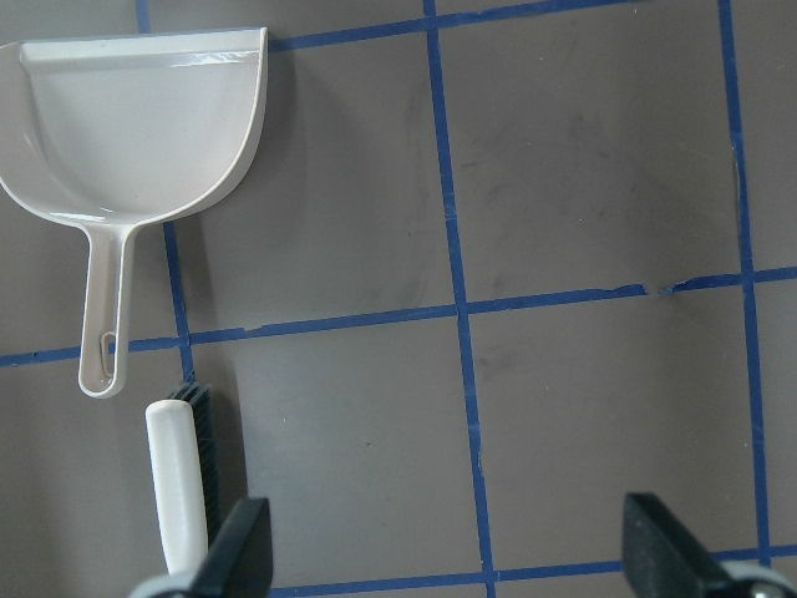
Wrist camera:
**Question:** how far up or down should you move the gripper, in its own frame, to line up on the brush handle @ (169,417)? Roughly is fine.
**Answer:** 0.06 m down

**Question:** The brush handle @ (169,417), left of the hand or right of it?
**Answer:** left

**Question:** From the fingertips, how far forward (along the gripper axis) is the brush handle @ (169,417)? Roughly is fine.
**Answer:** 0.29 m

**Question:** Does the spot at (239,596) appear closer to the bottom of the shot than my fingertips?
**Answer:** yes

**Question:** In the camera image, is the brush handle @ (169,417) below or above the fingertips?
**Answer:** above

